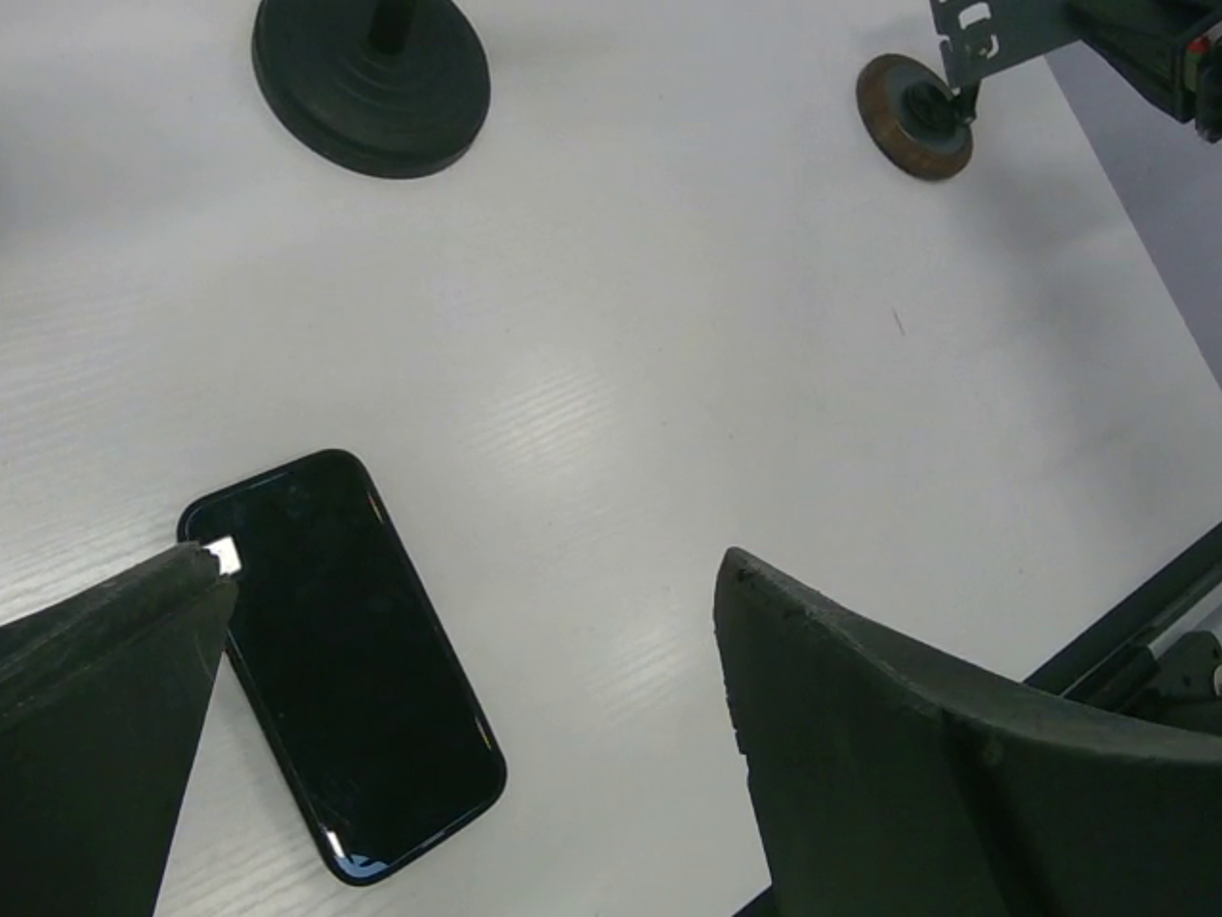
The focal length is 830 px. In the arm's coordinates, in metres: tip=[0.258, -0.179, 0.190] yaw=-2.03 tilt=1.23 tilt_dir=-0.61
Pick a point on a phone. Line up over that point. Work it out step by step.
Phone: at (371, 717)
Spot straight below the gripper: (302, 648)
Gap right in the picture ≈ 0.028 m
Gap up in the picture ≈ -0.024 m
Picture right, in the arm's axes = (cos(yaw), sin(yaw)) = (cos(-2.03), sin(-2.03)) = (-0.443, -0.896)
Picture up, in the arm's axes = (-sin(yaw), cos(yaw)) = (0.896, -0.443)
Move = gap right × picture right + gap up × picture up = 0.028 × (-0.443, -0.896) + (-0.024) × (0.896, -0.443) = (-0.034, -0.014) m
Goal = tip + move = (0.258, -0.179) + (-0.034, -0.014) = (0.224, -0.193) m
Distance to move = √((-0.034)² + (-0.014)²) = 0.037 m
Lined up already (within 0.02 m)? 0.037 ≥ 0.02, so no
